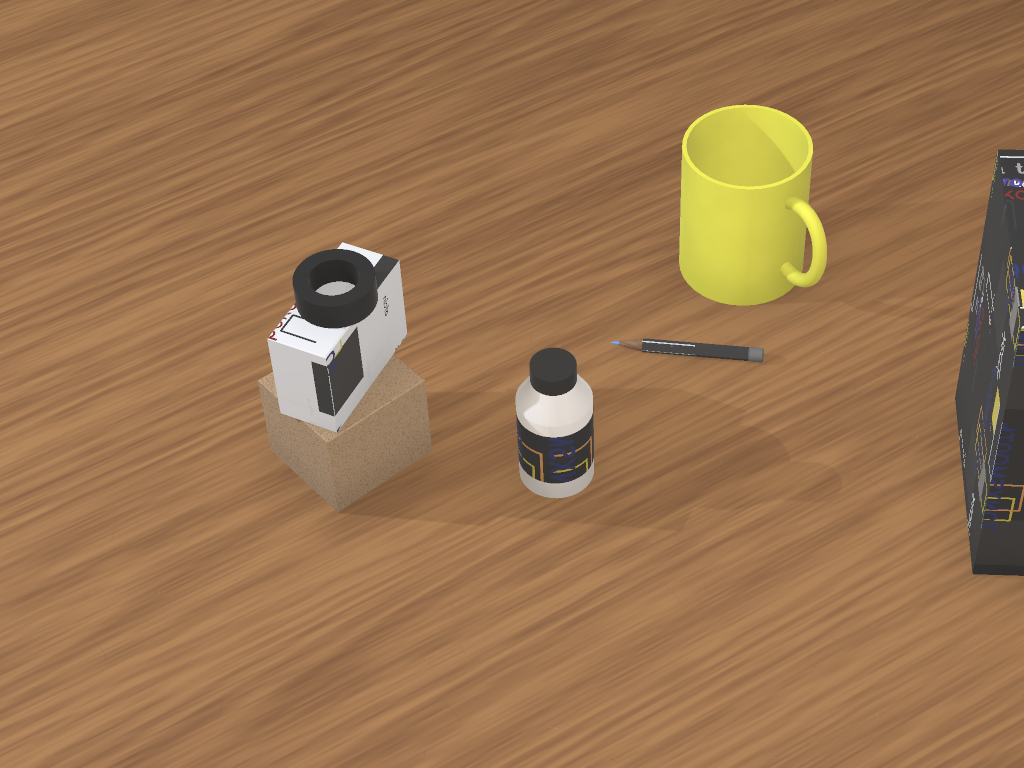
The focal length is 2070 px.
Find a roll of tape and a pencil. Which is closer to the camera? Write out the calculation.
Roll of tape: pixel (335, 305), depth ≈ 126.9 cm
Pencil: pixel (695, 349), depth ≈ 144.0 cm
Compare the depths: 126.9 < 144.0
Closer: roll of tape
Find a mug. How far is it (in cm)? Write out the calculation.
Position in the image: (747, 223)
Edges: (753, 105), (753, 304)
Span in pixels = 304 - 105 = 199 px
True span ≈ 14.0 cm
Distance from the camera = focal length * true span / span in pixels = 2070 * 14.0 / 199 = 145.6 cm
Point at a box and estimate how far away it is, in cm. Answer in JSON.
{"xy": [337, 356], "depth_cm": 128.0}
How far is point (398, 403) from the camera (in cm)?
134.0
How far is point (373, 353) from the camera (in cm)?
133.0
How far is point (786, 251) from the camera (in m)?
1.453
